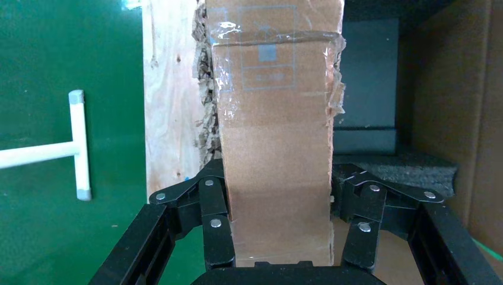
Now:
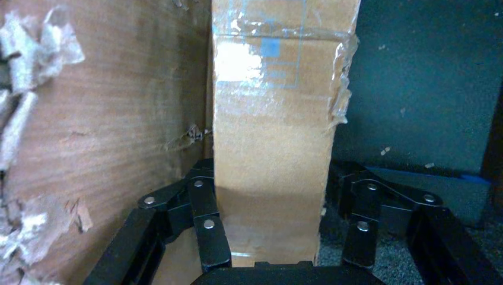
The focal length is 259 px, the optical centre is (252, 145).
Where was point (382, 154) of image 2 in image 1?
[340, 124]
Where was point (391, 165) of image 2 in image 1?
[347, 130]
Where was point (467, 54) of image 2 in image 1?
[376, 65]
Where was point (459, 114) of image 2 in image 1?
[377, 97]
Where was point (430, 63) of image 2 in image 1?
[358, 71]
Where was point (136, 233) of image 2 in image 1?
on the gripper
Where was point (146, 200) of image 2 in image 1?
on the gripper
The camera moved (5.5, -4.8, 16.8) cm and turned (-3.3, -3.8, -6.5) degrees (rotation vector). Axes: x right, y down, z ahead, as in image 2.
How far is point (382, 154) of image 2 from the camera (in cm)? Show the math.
Same point in image 1: (340, 124)
Lens distortion: small
Without the rotation = (340, 124) rotated by (3.3, 3.8, 6.5) degrees = (363, 120)
Parallax in y = 120 − 154 = -34 px
Pixels from centre = 120 − 145 = -25 px
Depth = (focal length × move down − pixels from centre × move ahead) ÷ parallax = (259 × (-4.8) − (-25) × 16.8) ÷ (-34) = (-1243.2 − (-420)) ÷ (-34) = -823.2 ÷ (-34) = 24.2 cm
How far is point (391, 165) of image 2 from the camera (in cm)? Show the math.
Same point in image 1: (347, 130)
Lens distortion: small
Without the rotation = (347, 130) rotated by (3.3, 3.8, 6.5) degrees = (369, 127)
Parallax in y = 127 − 165 = -38 px
Pixels from centre = 127 − 145 = -18 px
Depth = (focal length × move down − pixels from centre × move ahead) ÷ parallax = (259 × (-4.8) − (-18) × 16.8) ÷ (-38) = (-1243.2 − (-302.4)) ÷ (-38) = -940.8 ÷ (-38) = 24.8 cm
